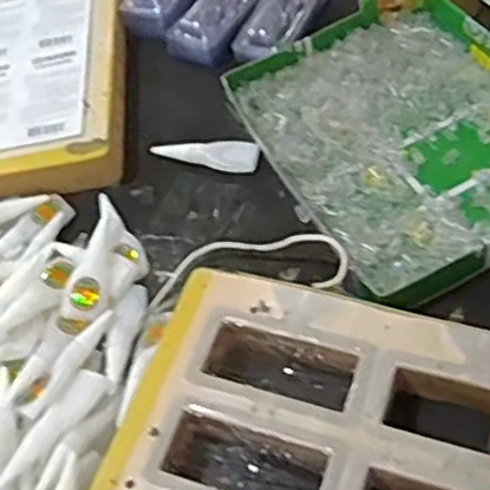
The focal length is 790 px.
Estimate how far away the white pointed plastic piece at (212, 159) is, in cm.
64.3
